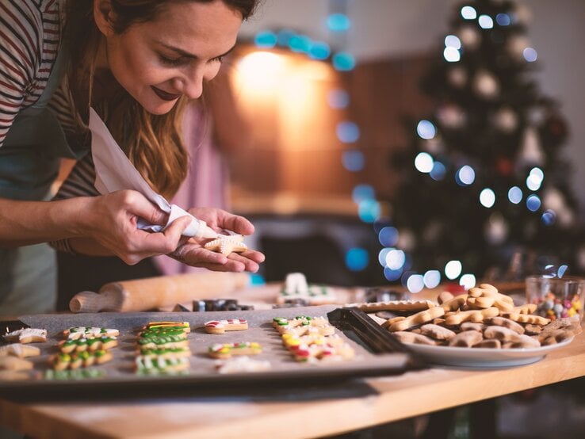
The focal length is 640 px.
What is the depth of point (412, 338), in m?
1.006
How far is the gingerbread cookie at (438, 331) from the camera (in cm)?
102.2
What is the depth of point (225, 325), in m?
1.112
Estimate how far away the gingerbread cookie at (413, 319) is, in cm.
108.1
